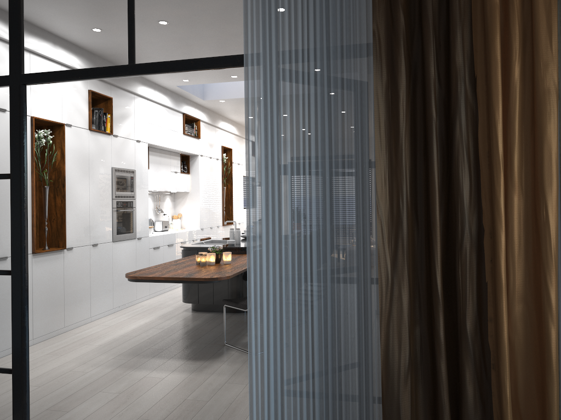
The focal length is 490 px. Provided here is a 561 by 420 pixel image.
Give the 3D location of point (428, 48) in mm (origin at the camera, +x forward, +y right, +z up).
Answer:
(1728, 525, 529)

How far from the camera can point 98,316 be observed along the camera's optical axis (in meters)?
6.16

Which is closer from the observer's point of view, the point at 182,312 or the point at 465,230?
the point at 465,230

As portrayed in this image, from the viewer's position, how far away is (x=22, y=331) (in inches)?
100.0

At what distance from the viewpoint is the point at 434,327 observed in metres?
1.70

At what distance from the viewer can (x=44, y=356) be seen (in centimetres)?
468

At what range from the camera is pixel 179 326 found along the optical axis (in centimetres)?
575

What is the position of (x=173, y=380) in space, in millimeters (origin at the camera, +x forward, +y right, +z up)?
(3988, -875, -1506)

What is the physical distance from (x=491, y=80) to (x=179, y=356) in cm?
388

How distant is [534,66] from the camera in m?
1.69

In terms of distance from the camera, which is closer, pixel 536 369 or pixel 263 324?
pixel 536 369

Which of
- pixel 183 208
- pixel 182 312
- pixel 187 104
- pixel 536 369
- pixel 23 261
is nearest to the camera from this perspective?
pixel 536 369

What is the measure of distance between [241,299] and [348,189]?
3.38 m

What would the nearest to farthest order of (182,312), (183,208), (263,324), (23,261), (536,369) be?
(536,369), (263,324), (23,261), (182,312), (183,208)

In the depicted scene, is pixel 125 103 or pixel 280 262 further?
pixel 125 103

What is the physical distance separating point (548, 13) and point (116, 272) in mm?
6050

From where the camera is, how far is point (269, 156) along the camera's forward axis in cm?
197

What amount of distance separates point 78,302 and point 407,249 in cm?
508

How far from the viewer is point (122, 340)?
16.9 feet

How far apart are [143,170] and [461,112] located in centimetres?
620

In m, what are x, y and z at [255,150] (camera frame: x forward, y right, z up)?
(1.99, -0.10, 0.19)

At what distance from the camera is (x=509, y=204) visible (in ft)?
5.63

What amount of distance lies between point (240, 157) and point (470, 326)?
10388 mm
